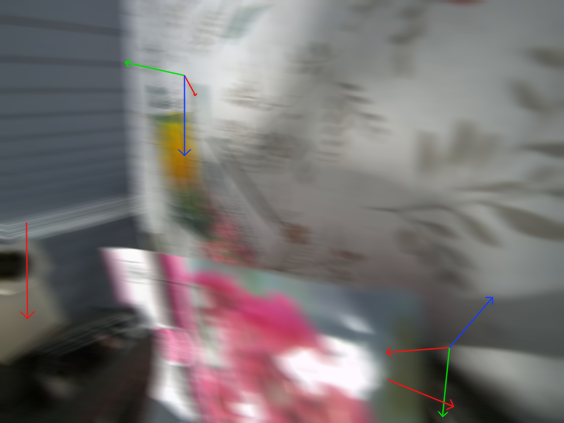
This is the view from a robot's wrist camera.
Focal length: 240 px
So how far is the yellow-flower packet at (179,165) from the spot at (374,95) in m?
0.251
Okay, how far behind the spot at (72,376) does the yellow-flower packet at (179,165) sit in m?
0.128
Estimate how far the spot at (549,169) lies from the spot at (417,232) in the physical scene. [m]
0.034
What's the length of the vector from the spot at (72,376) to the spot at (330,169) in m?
0.200
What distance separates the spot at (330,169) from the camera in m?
0.103
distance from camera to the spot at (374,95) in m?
0.080
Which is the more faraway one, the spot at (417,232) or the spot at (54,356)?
spot at (54,356)
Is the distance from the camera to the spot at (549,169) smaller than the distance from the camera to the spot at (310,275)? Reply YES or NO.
YES.
